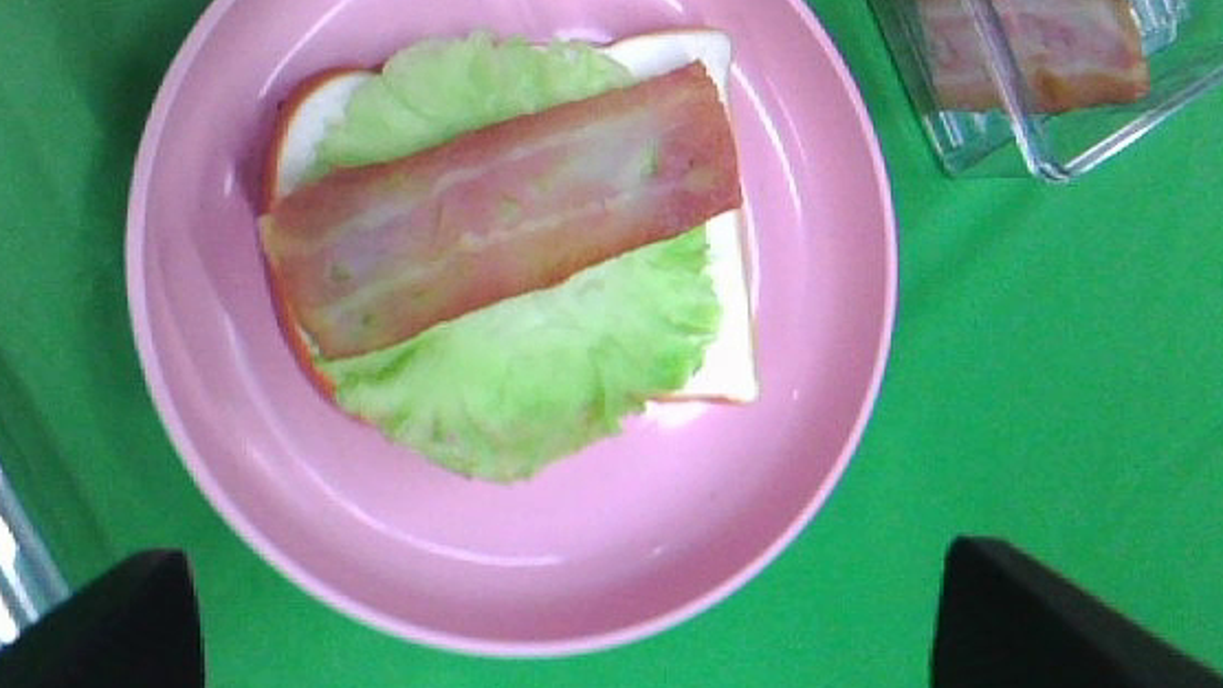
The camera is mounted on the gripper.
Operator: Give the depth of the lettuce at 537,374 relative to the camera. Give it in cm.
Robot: 28.7
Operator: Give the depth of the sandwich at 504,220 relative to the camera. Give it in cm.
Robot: 27.7
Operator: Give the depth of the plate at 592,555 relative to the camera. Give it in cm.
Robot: 31.0
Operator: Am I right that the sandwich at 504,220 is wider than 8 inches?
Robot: no
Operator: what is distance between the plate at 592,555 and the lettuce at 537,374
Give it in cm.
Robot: 5.9
